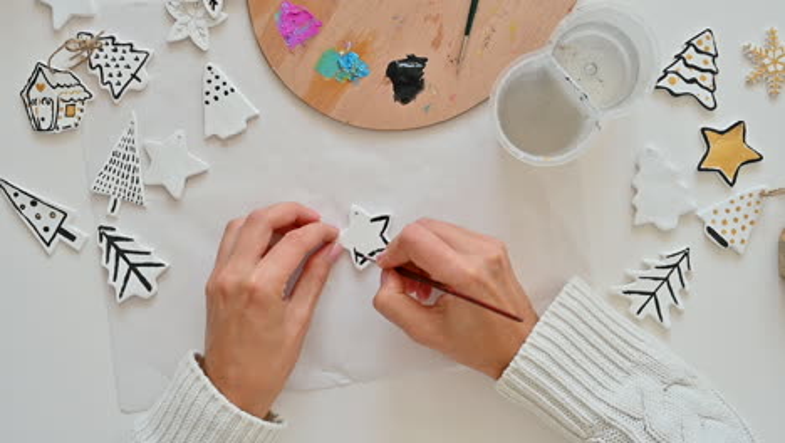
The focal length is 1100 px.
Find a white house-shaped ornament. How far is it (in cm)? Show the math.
Pixel: (54, 99)
Opposite edges: (36, 66), (71, 128)
Apparent size = sqrt((71 - 36)**2 + (128 - 66)**2) = 71 px
Physical size ~ 6.2 cm
Depth = focal length * physical size / apparent size = 1100 * 6.2 / 71 = 96.1 cm
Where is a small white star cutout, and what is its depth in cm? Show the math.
Pixel: (171, 163)
Opposite edges: (163, 141), (181, 195)
Apparent size = sqrt((181 - 163)**2 + (195 - 141)**2) = 57 px
Physical size ~ 5.0 cm
Depth = focal length * physical size / apparent size = 1100 * 5.0 / 57 = 96.5 cm
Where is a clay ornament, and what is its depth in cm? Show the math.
Pixel: (121, 171)
Opposite edges: (114, 215), (133, 113)
Apparent size = sqrt((133 - 114)**2 + (215 - 113)**2) = 104 px
Physical size ~ 9.1 cm
Depth = focal length * physical size / apparent size = 1100 * 9.1 / 104 = 96.2 cm
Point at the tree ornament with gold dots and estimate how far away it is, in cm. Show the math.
Pixel: (693, 71)
Opposite edges: (686, 94), (708, 29)
Apparent size = sqrt((708 - 686)**2 + (94 - 29)**2) = 69 px
Physical size ~ 6.0 cm
Depth = focal length * physical size / apparent size = 1100 * 6.0 / 69 = 95.7 cm
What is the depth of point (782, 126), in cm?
96.9
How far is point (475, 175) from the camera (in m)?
0.966
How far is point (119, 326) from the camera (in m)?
0.970
